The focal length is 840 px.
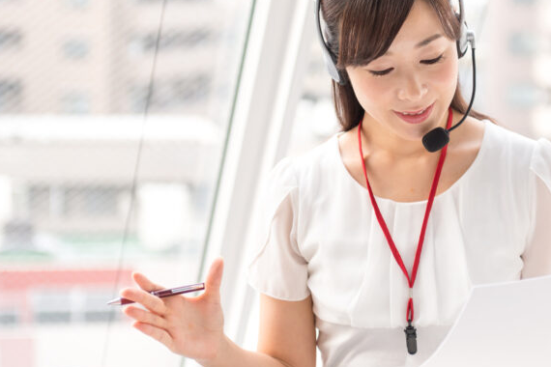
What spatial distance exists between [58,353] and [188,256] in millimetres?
440

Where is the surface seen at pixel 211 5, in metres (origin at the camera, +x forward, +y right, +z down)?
(2.18, -0.17, -0.47)

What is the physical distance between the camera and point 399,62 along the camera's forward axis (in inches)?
52.0

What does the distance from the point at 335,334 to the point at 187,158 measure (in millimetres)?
977

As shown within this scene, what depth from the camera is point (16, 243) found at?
2251mm

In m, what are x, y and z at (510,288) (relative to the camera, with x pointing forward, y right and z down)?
(1.03, 0.29, 0.13)

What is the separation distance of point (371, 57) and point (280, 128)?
0.92 m

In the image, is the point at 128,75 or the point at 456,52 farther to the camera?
the point at 128,75

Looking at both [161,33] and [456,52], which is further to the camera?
[161,33]

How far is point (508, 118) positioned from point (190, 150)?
95cm

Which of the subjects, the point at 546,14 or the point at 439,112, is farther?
the point at 546,14

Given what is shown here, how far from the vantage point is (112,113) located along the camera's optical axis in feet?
7.22

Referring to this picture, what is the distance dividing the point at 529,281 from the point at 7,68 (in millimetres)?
1529

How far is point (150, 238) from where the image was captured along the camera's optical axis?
7.68 feet

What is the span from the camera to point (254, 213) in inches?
91.2

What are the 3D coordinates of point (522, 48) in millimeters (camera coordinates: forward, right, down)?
(2405, 724, -395)

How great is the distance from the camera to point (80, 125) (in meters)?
2.19

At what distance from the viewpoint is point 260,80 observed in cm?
220

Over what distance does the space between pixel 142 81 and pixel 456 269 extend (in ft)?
3.65

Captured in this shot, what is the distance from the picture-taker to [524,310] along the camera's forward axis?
107cm

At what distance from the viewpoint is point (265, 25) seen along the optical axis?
84.3 inches
